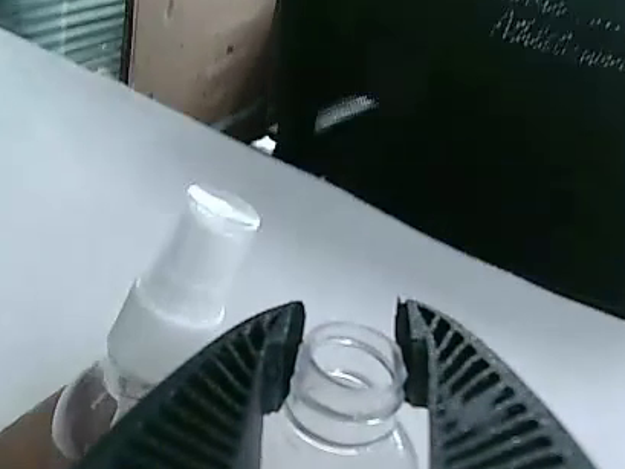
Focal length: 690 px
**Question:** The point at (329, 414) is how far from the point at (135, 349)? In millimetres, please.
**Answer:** 54 millimetres.

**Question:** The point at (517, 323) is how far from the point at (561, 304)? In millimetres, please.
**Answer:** 50 millimetres.

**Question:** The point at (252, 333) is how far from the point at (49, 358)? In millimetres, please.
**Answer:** 207 millimetres.

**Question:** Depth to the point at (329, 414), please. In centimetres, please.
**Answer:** 13.4 centimetres.

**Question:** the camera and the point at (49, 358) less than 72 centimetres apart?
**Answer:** Yep.

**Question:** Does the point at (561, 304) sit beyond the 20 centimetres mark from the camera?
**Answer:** Yep.

